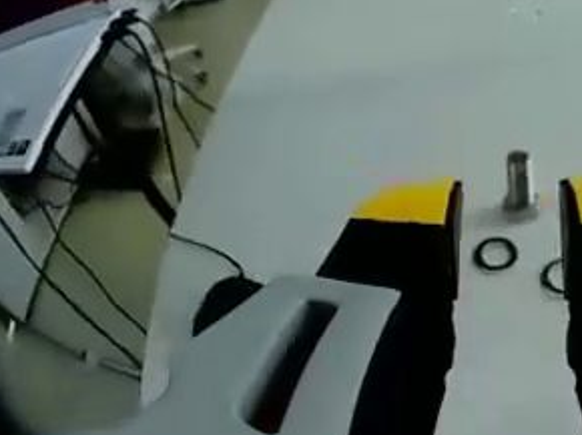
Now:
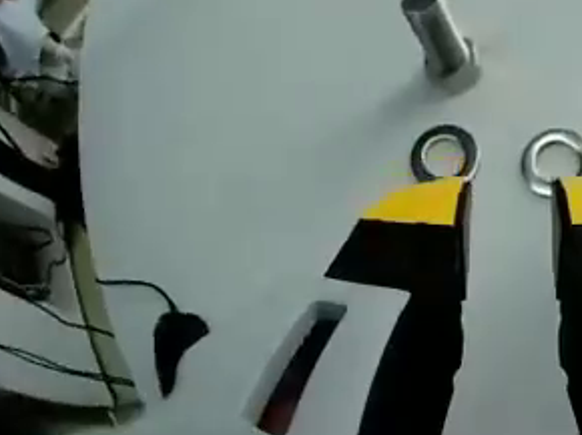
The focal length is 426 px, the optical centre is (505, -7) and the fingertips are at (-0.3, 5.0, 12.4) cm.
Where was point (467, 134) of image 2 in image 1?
[514, 248]
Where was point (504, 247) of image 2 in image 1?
[522, 315]
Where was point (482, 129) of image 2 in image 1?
[526, 247]
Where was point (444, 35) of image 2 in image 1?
[524, 184]
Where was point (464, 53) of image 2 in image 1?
[531, 200]
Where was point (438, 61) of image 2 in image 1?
[515, 198]
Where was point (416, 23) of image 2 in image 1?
[511, 171]
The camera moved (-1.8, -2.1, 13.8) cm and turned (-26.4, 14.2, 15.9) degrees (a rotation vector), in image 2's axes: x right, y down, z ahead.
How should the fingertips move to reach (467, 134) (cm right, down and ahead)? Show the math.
In image 1: (514, 248)
Lens distortion: too large to triangulate
Depth ≈ 20.8 cm
Right of the camera ≈ -2.0 cm
Down from the camera ≈ 7.2 cm
Offset = (right, down, depth) - fingertips = (-2.0, 7.2, 20.8) - (-0.3, 5.0, 12.4) = (-1.7, 2.2, 8.4) cm
Between the fingers? no
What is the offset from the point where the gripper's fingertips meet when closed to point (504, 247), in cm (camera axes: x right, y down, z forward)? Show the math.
In image 1: (522, 315)
Lens distortion: too large to triangulate
Depth ≈ 17.2 cm
Right of the camera ≈ -0.1 cm
Down from the camera ≈ 11.8 cm
Offset = (right, down, depth) - fingertips = (-0.1, 11.8, 17.2) - (-0.3, 5.0, 12.4) = (0.2, 6.8, 4.8) cm
Between the fingers? no
